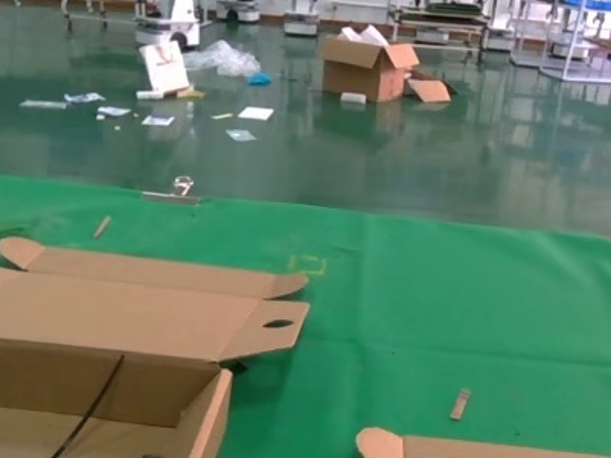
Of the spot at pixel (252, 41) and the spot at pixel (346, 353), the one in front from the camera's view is the spot at pixel (346, 353).
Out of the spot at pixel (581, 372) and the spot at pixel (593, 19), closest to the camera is the spot at pixel (581, 372).
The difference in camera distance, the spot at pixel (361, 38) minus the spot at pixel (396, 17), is -174 centimetres.
